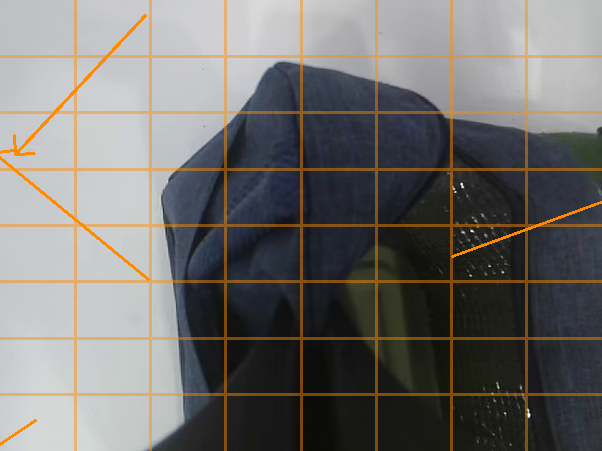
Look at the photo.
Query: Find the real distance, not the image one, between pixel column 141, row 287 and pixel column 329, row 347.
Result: 238 millimeters
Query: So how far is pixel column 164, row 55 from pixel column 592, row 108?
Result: 342 millimeters
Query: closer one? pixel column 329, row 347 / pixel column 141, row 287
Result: pixel column 329, row 347
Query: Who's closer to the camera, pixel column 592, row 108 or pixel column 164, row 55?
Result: pixel column 164, row 55
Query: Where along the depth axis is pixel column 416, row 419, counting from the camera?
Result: 69 millimeters
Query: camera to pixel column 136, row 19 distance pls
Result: 329 millimeters
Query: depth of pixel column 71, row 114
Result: 312 millimeters
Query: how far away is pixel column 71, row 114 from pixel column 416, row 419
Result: 312 millimeters
